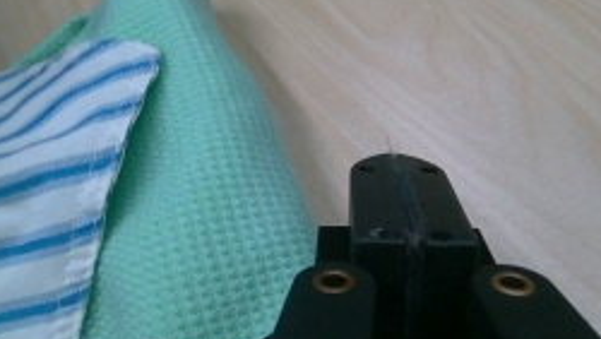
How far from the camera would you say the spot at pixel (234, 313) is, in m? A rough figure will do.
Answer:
Looking through the camera, the spot at pixel (234, 313) is about 0.09 metres away.
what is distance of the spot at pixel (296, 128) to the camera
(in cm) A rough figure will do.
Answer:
From where the picture was taken, the spot at pixel (296, 128) is about 16 centimetres away.
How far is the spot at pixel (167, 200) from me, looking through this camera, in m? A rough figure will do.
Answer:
Along the camera's viewing axis, the spot at pixel (167, 200) is 0.12 metres out.
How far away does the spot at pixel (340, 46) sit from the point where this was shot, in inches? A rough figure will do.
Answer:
The range from the camera to the spot at pixel (340, 46) is 7 inches.
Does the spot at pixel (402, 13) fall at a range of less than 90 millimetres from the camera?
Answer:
No.
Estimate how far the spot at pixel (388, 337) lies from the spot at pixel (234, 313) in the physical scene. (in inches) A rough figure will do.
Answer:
Measured point to point, the spot at pixel (234, 313) and the spot at pixel (388, 337) are 1 inch apart.
